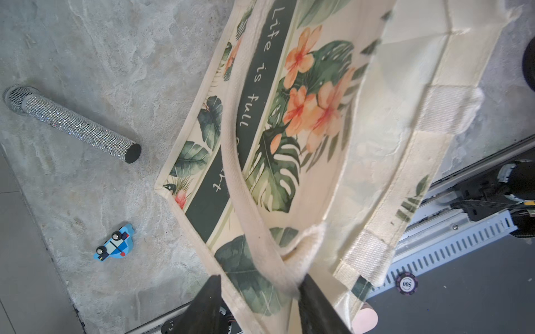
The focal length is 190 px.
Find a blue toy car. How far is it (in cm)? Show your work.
Position in the image: (118, 246)
Endpoints: (110, 238), (125, 255)
Size in pixels = sqrt((125 - 110)**2 + (255 - 238)**2) = 23 px
Actual size ~ 4.0 cm
Distance from the camera = focal length * actual size / size in pixels = 190 * 4.0 / 23 = 33.0 cm
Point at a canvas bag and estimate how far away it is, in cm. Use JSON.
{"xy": [190, 182], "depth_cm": 24.6}
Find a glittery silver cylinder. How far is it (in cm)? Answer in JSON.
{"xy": [88, 130], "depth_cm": 31.5}
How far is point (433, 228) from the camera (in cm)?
35.0
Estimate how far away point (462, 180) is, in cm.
35.1
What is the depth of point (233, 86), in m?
0.219
